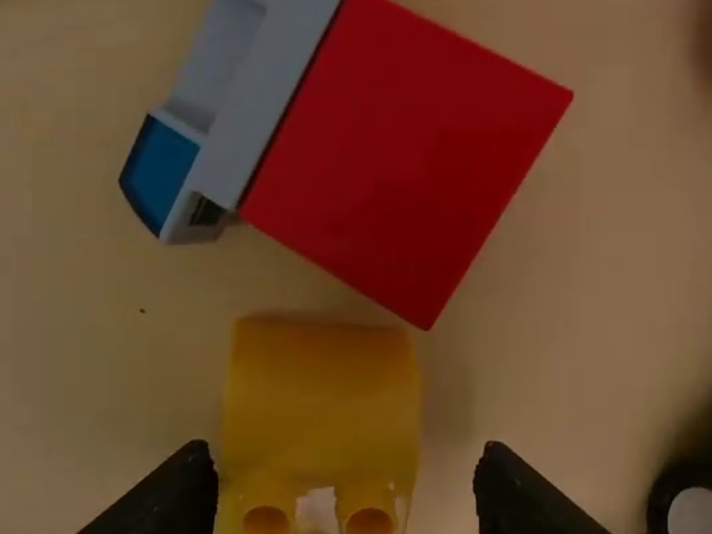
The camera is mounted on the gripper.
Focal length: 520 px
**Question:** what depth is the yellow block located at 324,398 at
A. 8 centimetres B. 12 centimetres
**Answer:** A

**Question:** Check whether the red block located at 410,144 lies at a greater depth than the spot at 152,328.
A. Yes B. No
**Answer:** B

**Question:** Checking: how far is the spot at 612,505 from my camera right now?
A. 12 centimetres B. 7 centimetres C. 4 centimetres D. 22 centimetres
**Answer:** A

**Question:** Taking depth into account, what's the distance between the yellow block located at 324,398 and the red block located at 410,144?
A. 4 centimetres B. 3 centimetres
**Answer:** A

